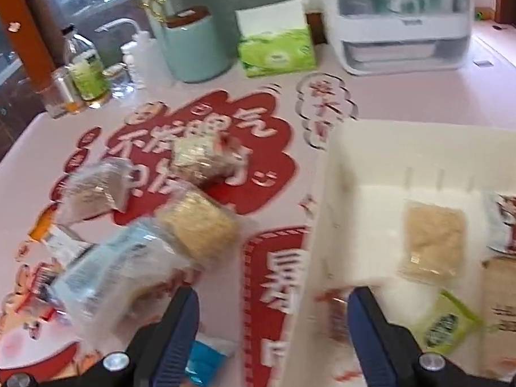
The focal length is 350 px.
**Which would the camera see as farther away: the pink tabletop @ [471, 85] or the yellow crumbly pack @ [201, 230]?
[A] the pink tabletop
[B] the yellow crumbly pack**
A

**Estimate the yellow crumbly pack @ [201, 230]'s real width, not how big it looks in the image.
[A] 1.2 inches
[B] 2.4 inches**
B

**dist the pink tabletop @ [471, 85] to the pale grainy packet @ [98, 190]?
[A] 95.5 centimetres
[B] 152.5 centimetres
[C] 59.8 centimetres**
C

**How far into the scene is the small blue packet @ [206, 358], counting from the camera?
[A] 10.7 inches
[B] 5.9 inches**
A

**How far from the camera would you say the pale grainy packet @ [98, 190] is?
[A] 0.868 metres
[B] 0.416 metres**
B

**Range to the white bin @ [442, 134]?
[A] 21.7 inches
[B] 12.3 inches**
B

